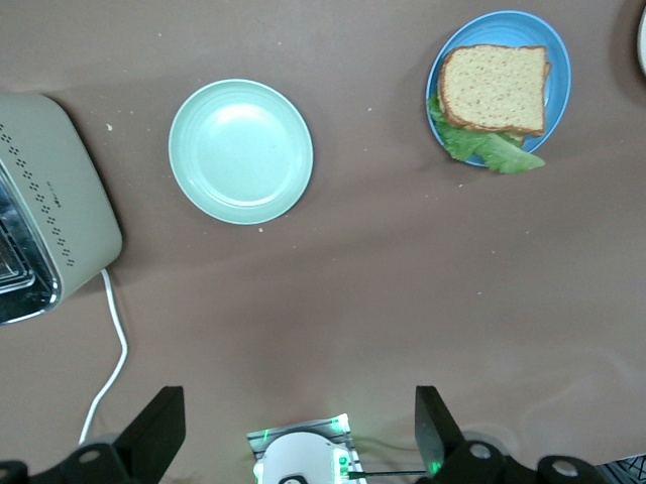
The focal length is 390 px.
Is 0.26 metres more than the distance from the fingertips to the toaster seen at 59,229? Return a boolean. false
